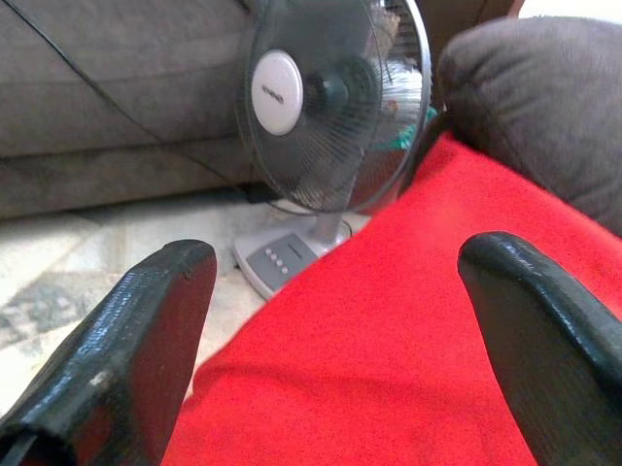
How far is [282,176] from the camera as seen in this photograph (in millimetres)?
562

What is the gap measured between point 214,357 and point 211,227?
497 mm

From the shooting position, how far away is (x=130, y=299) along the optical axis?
6.8cm

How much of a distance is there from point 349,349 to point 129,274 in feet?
0.837

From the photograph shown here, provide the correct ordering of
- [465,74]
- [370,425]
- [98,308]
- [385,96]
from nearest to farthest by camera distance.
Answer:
[98,308] → [370,425] → [465,74] → [385,96]

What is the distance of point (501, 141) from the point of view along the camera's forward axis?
0.321 metres

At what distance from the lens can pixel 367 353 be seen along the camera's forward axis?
29.8 centimetres

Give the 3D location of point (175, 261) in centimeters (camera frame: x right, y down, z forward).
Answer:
(-2.8, 0.6, 8.2)

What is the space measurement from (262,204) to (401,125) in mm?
541

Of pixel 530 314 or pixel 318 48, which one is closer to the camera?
pixel 530 314

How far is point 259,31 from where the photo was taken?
0.529 meters

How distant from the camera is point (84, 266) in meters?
0.722

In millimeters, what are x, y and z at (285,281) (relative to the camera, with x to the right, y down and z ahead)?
(-48, 92, 729)

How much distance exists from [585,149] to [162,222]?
2.486ft

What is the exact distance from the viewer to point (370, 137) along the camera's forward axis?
49.9cm

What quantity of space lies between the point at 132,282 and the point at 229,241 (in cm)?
78.1

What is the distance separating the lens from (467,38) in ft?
1.139

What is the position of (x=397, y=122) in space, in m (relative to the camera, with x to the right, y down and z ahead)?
(0.100, -0.126, 0.462)

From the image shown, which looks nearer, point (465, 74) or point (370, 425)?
point (370, 425)

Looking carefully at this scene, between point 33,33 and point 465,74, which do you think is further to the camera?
point 33,33

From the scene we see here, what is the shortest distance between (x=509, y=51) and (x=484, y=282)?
30.1 cm

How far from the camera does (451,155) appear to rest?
1.162 ft

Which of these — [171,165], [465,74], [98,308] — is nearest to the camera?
[98,308]
